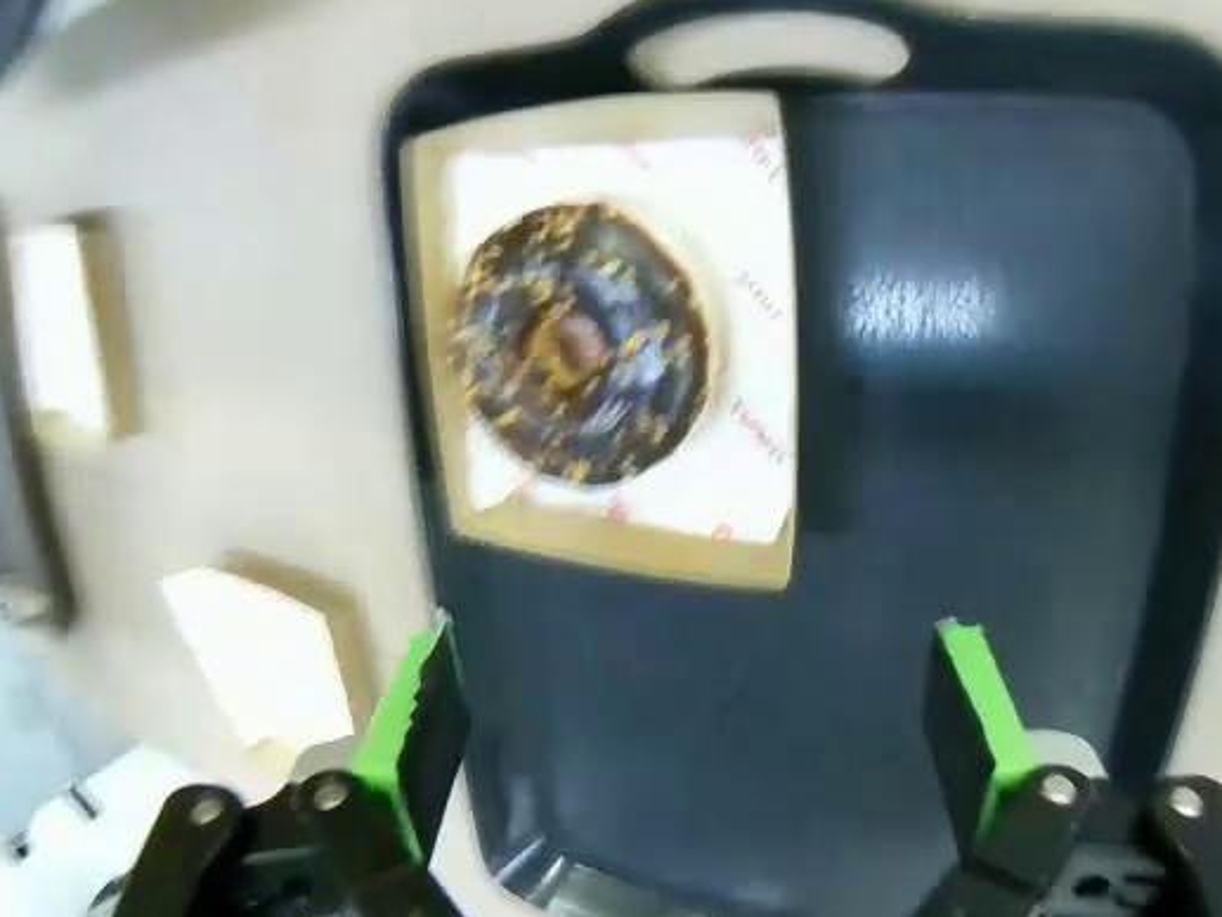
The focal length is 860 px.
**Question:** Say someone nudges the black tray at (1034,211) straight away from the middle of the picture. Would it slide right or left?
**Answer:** right

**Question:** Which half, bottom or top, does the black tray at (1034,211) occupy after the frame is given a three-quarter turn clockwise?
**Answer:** top

